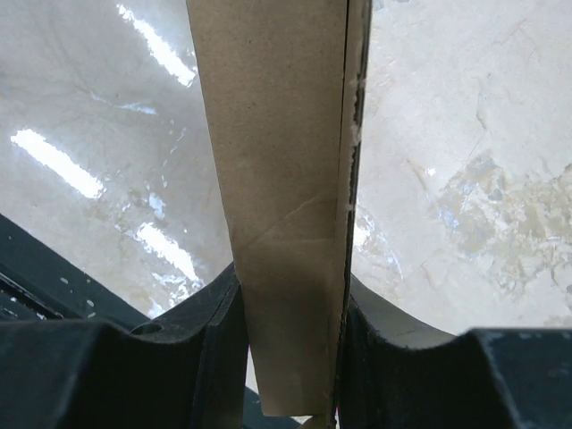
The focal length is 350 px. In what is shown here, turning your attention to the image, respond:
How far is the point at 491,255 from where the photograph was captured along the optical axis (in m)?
0.334

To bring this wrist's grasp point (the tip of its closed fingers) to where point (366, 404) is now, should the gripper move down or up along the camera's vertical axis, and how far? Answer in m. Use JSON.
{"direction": "down", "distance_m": 0.020}

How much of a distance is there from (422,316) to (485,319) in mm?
71

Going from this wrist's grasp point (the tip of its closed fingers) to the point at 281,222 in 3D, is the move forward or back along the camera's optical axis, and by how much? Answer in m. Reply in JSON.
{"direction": "back", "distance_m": 0.051}

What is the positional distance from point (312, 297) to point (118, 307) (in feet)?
0.693

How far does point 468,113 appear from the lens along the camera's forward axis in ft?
1.022

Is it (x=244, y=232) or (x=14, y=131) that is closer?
(x=244, y=232)

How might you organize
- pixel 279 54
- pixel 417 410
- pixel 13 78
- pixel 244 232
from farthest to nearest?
pixel 13 78
pixel 244 232
pixel 279 54
pixel 417 410

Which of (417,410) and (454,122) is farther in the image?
(454,122)

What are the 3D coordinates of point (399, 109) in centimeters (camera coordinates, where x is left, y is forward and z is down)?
(-9.0, 29.7, -9.4)

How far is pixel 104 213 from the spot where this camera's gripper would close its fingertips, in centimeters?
17.6

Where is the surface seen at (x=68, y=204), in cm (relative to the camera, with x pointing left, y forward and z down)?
(16.2, 25.1, -1.1)

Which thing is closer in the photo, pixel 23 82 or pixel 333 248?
pixel 333 248

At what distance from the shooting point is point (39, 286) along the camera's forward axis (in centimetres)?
25.2

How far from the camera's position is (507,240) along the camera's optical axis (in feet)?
1.102

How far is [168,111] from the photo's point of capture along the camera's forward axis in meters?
0.258

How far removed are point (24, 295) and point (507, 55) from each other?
0.441m

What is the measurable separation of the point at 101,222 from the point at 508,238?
14.07 inches

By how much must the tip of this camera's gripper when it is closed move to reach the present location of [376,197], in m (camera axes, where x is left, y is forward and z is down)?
(-0.073, 0.152, -0.037)

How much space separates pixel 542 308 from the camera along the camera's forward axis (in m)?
0.355

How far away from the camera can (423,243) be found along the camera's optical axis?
1.037 feet

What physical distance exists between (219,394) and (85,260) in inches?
8.79

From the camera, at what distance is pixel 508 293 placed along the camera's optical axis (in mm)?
344

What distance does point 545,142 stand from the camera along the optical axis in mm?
333

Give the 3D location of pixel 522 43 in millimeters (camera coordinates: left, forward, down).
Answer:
(-208, 315, -160)

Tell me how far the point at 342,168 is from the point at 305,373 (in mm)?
85

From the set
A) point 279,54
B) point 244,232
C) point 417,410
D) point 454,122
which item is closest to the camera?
point 417,410
